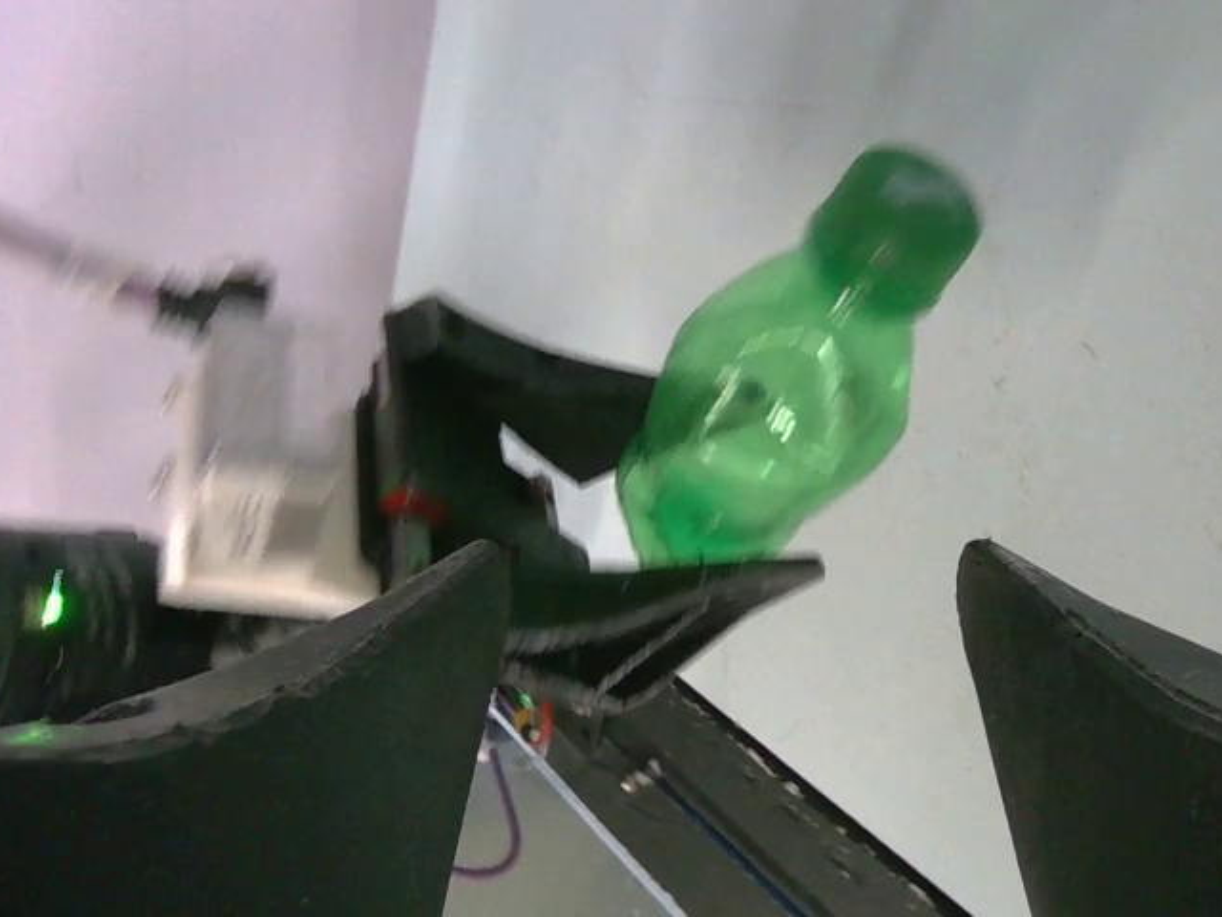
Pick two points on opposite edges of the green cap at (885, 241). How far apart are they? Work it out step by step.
Physical span ≈ 3.5 cm
Edge pixels: (846, 299), (940, 164)
Apparent span = √((940 - 846)² + (299 - 164)²) = 165 px
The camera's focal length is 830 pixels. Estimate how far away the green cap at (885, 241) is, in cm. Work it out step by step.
Depth = focal length × physical span / apparent span = 830 × 3.5 / 165 = 17.6 cm
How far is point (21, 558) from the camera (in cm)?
18.2
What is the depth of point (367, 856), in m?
0.095
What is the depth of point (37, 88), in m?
0.515
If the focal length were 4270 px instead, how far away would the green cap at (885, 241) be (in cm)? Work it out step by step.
Depth = focal length × physical span / apparent span = 4270 × 3.5 / 165 = 90.6 cm
